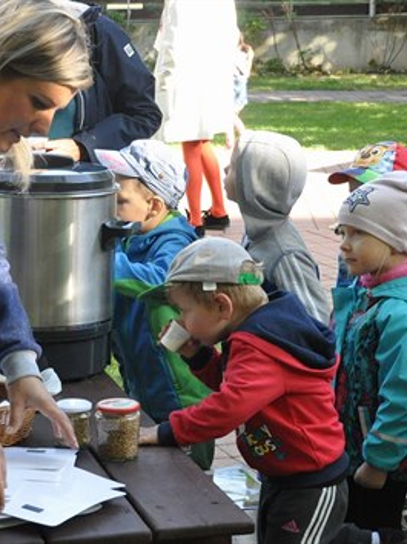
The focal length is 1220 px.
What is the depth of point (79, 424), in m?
2.85
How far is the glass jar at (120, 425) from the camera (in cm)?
279.1
